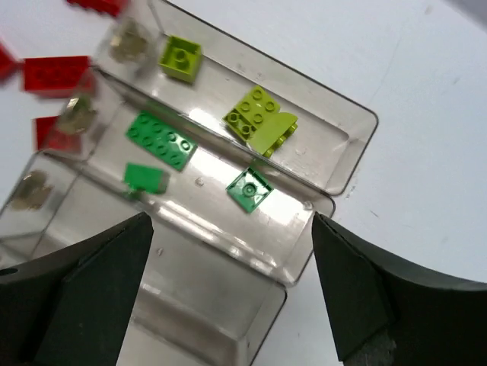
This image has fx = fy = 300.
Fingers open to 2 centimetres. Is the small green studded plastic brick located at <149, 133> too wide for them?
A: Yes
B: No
A
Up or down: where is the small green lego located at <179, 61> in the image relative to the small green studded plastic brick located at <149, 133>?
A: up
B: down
A
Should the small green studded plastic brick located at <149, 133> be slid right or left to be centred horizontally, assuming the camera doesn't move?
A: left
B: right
B
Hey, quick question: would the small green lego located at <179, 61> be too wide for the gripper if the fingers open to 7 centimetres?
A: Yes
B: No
B
